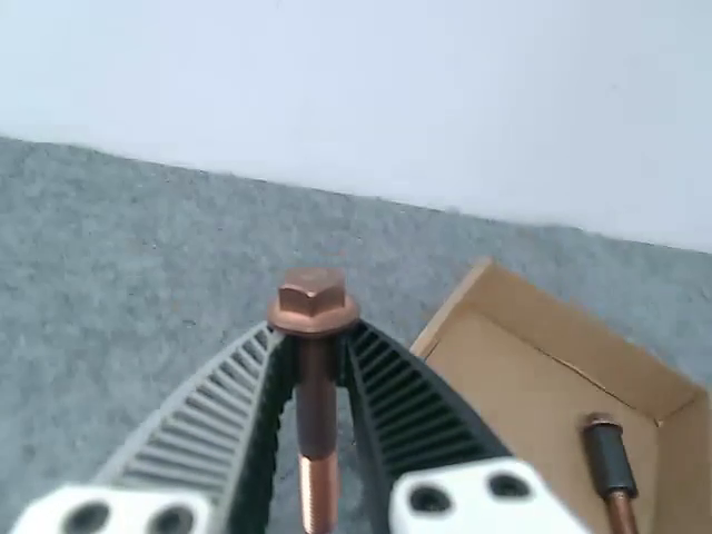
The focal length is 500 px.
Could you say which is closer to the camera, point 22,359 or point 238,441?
point 238,441

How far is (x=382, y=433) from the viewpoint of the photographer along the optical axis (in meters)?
0.089

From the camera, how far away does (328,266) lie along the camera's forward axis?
354 mm

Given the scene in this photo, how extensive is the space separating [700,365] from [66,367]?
16.69 inches

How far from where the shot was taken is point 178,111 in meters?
0.376

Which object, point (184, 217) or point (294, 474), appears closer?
point (294, 474)

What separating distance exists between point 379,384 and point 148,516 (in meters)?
0.047

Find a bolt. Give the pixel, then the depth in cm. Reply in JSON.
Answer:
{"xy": [314, 383], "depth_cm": 12.0}

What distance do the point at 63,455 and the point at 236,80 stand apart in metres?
0.267

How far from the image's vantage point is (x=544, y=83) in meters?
0.392

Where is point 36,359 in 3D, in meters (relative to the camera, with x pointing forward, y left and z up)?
(0.243, 0.154, -0.044)

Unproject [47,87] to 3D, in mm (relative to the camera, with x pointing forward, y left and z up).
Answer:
(354, 217, 128)

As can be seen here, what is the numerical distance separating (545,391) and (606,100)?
246 mm

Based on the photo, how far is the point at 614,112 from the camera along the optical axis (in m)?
0.414

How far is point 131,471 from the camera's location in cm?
8.0

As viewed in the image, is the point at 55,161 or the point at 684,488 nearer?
the point at 684,488

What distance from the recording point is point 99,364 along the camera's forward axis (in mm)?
250

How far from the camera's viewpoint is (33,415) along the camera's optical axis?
0.223 m
